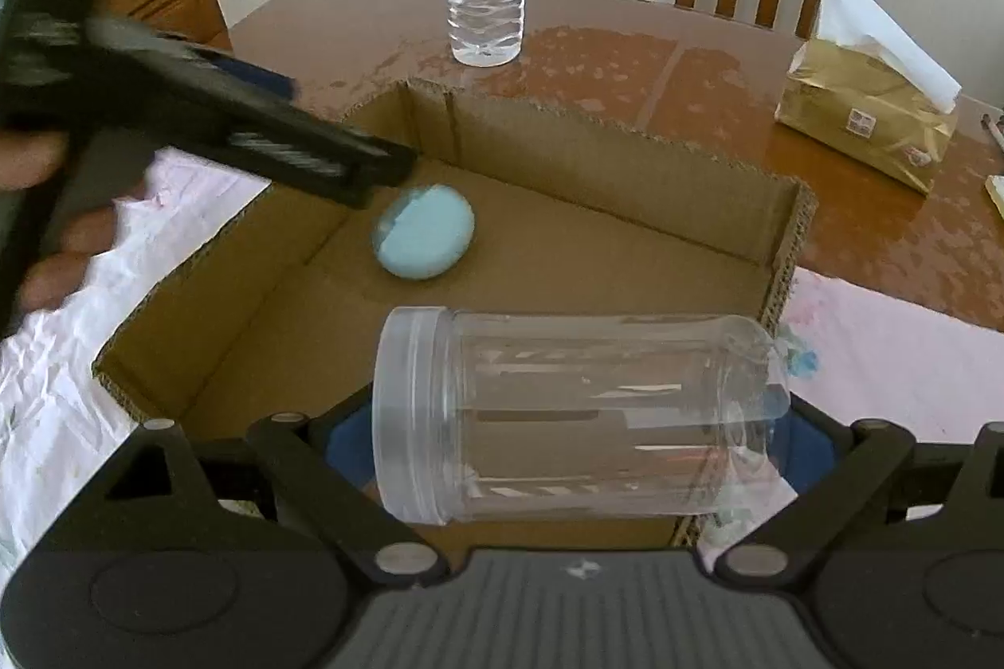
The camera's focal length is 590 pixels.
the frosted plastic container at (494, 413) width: 4 cm
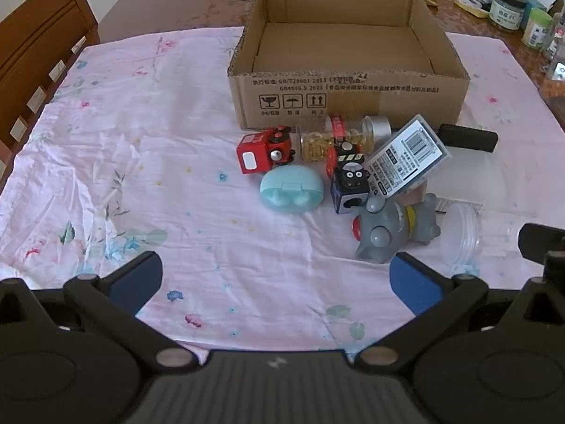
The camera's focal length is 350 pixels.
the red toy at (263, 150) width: 5 cm
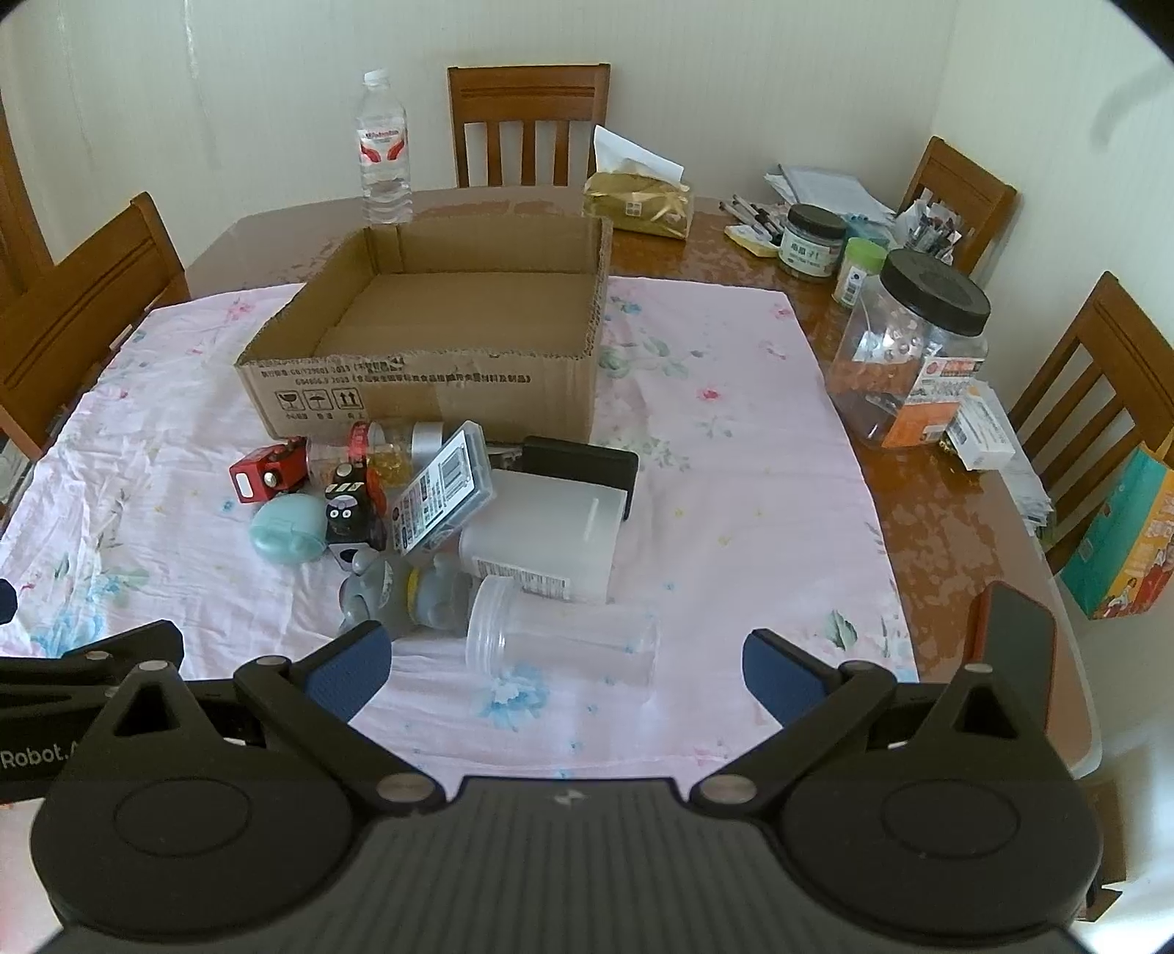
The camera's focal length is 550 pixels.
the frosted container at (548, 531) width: 8 cm
